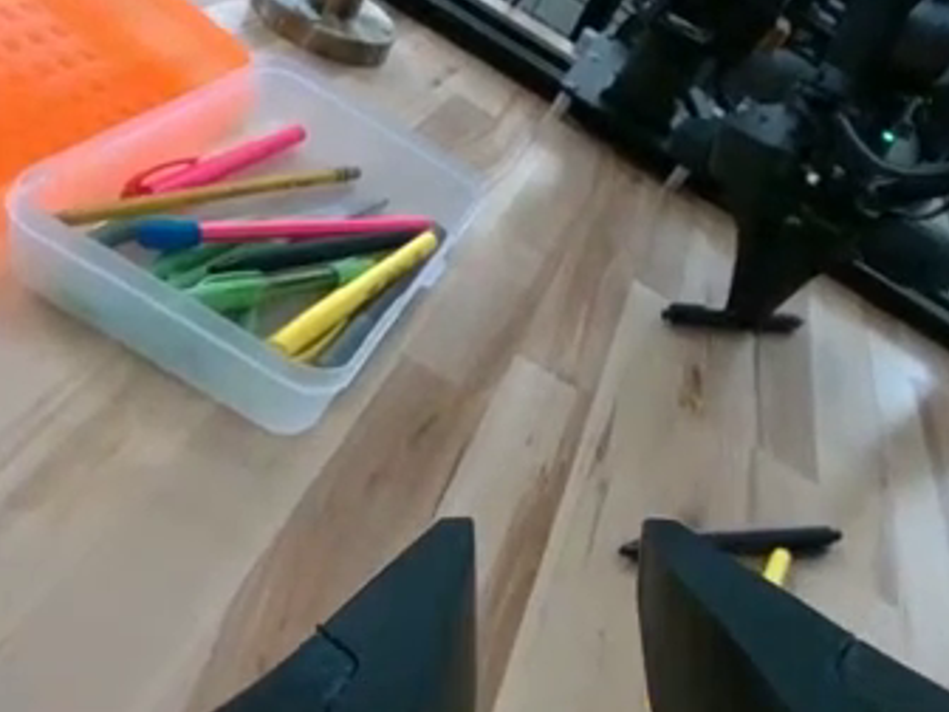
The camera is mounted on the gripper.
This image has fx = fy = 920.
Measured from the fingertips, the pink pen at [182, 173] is 34.0 cm away.
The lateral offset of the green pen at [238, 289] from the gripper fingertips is 10.4 cm left.
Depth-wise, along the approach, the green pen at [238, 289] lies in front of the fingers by 24.2 cm.
